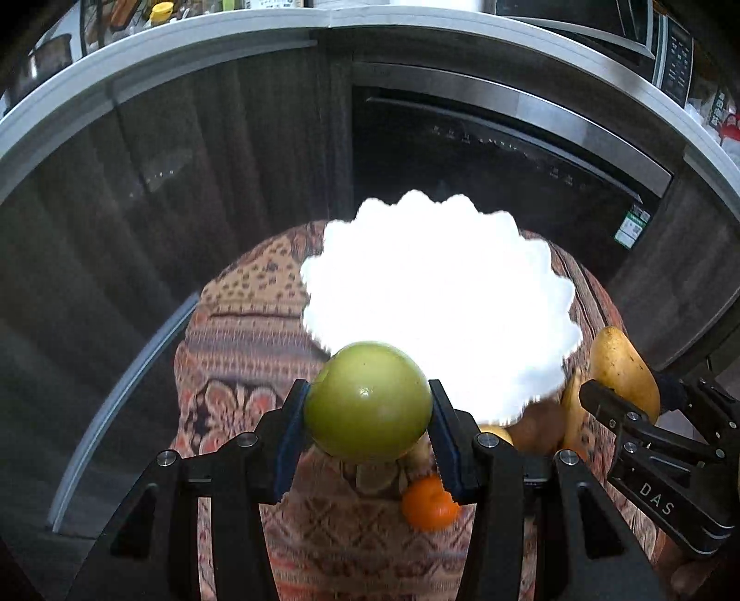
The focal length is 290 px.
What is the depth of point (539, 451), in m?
0.19
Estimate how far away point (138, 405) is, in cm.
33.9
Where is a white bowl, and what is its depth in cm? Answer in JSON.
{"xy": [445, 282], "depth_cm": 33.2}
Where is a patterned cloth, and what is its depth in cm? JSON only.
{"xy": [340, 539], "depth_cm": 18.1}
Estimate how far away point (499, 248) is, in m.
0.33
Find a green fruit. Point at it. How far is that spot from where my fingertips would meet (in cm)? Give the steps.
Where the fingertips would meet: at (365, 388), depth ≈ 13.1 cm
Green fruit: at (368, 403), depth ≈ 8.6 cm
Ahead = object depth − fingertip depth = 8.6 − 13.1 = -4.5 cm
Right of the fingertips ≈ 0.1 cm
Down from the fingertips ≈ -0.7 cm
Straight-line distance = √(ahead² + right² + down²) = √((-4.5)² + 0.1² + (-0.7)²) = 4.6 cm
